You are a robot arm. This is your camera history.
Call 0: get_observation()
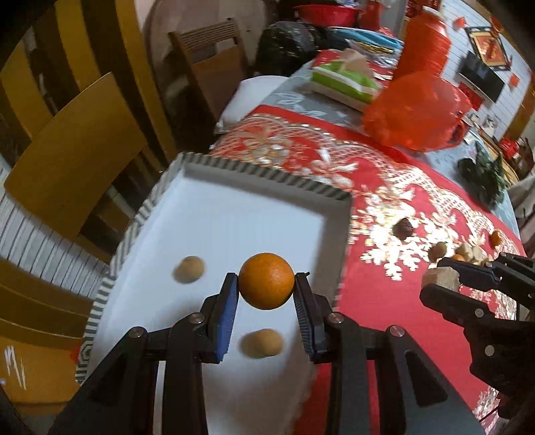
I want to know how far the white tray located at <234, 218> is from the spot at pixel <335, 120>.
29.6cm
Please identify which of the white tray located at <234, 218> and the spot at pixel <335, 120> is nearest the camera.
The white tray located at <234, 218>
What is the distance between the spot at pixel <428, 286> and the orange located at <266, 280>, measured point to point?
11.1cm
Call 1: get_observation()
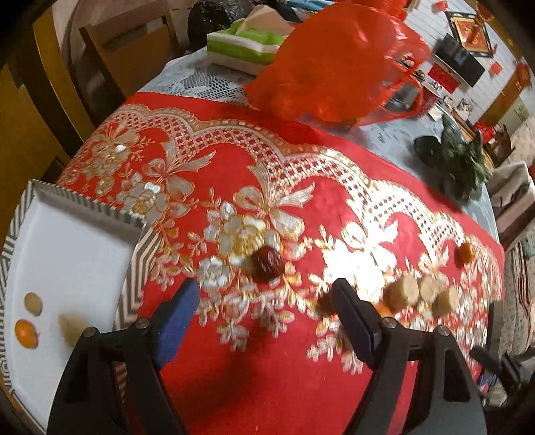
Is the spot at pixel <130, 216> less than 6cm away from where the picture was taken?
No
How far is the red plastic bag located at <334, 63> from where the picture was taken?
15.6cm
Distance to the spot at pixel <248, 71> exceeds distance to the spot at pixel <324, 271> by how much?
10.7cm
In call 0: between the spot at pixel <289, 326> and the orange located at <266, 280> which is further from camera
The spot at pixel <289, 326>
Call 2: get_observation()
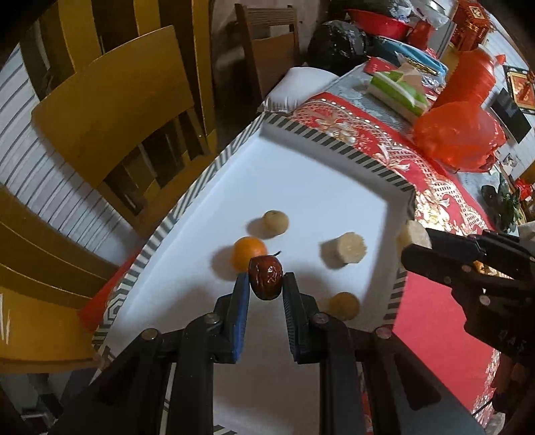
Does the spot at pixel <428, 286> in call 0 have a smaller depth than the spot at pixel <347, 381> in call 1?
Yes
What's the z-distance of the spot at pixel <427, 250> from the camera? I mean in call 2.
9.9cm
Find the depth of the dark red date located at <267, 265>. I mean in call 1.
15.1cm
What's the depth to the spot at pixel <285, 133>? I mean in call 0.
32.1cm
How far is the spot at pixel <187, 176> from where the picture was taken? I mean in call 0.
26.9cm
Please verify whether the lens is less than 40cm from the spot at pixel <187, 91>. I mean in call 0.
No
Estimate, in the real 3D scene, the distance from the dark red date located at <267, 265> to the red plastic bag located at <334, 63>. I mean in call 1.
20.9cm
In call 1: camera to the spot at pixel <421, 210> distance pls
21.7cm
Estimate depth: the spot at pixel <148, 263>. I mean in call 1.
14.1cm
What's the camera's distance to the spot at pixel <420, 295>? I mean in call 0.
11.1cm
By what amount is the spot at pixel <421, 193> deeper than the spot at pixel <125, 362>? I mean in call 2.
21.3cm
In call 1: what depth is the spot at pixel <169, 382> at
11.6cm
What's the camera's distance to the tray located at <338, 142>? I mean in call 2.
23.2cm
